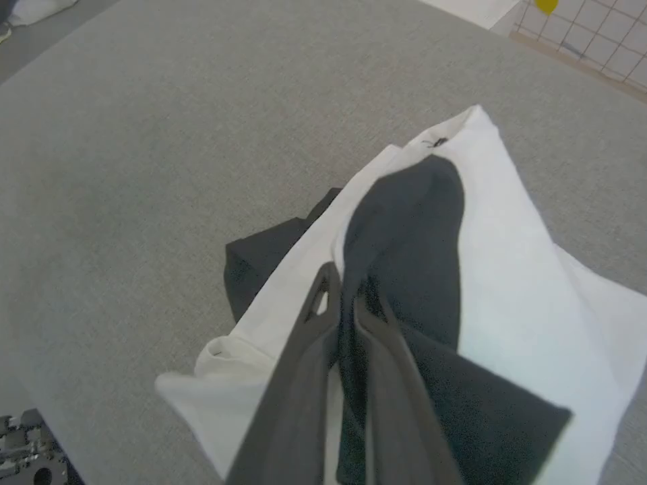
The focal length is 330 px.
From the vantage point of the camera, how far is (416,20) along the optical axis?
311mm

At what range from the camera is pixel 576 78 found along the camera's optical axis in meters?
0.266

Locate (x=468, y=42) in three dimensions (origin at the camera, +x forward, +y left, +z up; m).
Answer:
(0.293, -0.132, 0.182)

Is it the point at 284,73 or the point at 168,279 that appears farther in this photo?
the point at 284,73

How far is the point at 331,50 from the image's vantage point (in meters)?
0.298

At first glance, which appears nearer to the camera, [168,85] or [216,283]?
[216,283]

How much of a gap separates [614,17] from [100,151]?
0.859m

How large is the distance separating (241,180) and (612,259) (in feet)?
0.816

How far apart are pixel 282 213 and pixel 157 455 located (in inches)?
6.26

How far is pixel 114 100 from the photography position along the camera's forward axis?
301 millimetres

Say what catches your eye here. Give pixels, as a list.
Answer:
- garment (507,270)

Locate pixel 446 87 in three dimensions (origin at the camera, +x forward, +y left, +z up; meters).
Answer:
(0.266, -0.101, 0.126)

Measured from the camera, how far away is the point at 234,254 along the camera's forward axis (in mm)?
219

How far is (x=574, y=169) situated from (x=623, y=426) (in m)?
0.160

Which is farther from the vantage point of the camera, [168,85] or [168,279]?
[168,85]

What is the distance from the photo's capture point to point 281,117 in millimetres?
266

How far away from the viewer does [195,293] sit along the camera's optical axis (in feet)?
0.704

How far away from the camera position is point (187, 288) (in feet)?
0.712
